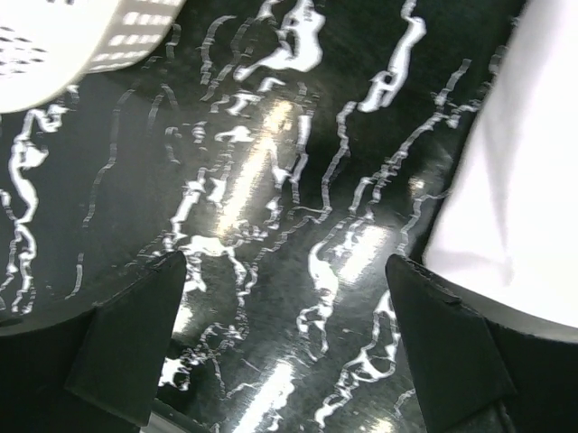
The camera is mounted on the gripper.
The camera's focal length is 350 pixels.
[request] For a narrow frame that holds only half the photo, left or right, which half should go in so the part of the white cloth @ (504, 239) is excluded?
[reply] Left
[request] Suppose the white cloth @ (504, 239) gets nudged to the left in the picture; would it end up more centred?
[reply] Yes
